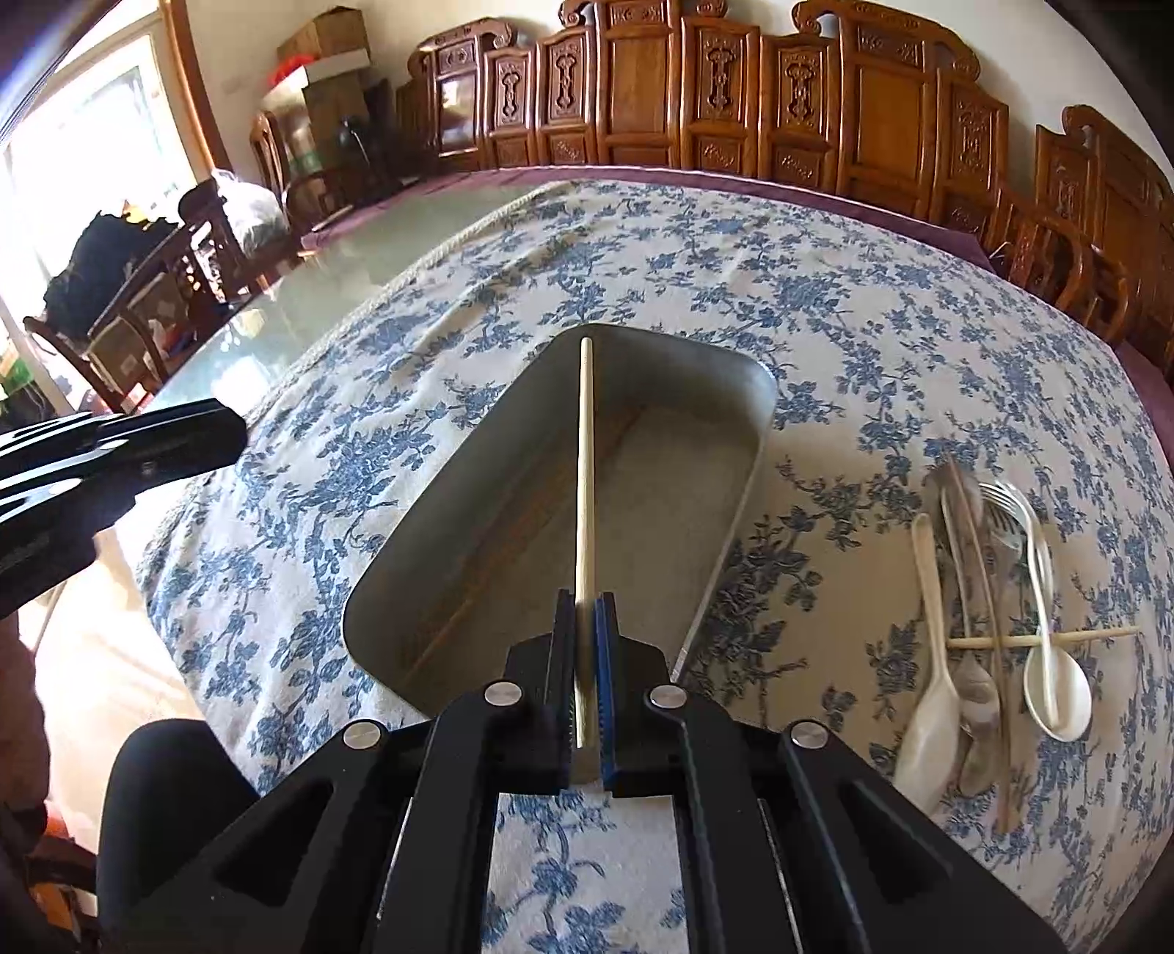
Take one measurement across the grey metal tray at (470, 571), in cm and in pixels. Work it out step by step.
True size ≈ 13.4 cm
Opposite edges: (462, 444), (701, 618)
Apparent size = √((701 - 462)² + (618 - 444)²) = 296 px
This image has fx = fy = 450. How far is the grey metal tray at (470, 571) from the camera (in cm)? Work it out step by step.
Distance = focal length · true size / apparent size = 450 · 13.4 / 296 = 20.4 cm
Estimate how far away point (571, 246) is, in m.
0.438
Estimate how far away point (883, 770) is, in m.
0.135
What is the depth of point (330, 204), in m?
1.219
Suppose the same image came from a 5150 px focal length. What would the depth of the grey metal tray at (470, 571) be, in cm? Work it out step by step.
Distance = focal length · true size / apparent size = 5150 · 13.4 / 296 = 233.1 cm
